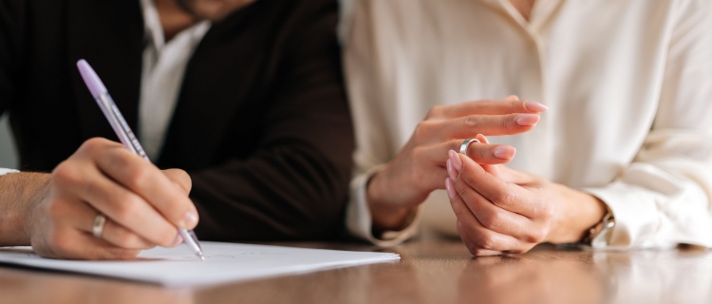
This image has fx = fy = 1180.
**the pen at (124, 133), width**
9 millimetres.

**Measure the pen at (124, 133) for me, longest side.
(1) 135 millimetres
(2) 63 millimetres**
(1) 135 millimetres

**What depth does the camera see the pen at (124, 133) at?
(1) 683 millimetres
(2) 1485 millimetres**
(1) 683 millimetres

